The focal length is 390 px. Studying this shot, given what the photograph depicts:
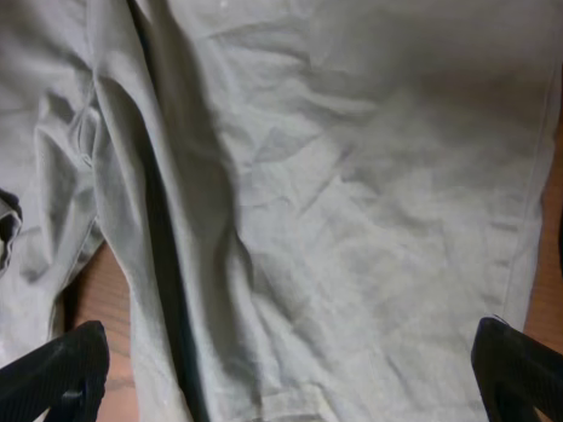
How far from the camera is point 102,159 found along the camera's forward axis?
0.721 feet

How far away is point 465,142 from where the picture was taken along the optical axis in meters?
0.207

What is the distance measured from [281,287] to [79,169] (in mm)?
154

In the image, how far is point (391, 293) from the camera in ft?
0.724

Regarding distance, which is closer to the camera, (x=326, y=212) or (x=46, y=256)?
(x=326, y=212)

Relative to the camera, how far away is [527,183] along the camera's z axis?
20.2cm

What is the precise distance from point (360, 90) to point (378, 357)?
0.152m

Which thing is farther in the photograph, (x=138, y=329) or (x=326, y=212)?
(x=326, y=212)

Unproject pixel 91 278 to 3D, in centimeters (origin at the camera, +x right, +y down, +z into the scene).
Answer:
(-12.7, 4.5, 26.4)

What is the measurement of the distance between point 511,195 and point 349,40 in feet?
0.397

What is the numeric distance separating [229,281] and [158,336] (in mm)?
54

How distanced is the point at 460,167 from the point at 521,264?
6.0 cm

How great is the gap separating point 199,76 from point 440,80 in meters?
0.139

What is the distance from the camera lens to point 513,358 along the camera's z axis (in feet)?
0.252

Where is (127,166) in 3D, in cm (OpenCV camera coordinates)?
(-8.1, -2.4, 20.9)

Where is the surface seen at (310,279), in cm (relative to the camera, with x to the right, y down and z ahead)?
(1.7, 4.0, 23.1)

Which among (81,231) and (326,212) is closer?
(326,212)

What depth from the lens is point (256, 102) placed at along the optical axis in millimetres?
232

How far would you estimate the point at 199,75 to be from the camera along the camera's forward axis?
238 mm

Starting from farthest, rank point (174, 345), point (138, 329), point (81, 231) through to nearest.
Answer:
1. point (81, 231)
2. point (174, 345)
3. point (138, 329)

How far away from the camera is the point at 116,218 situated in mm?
204

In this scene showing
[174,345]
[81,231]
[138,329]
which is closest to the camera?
[138,329]

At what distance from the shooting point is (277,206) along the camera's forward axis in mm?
233
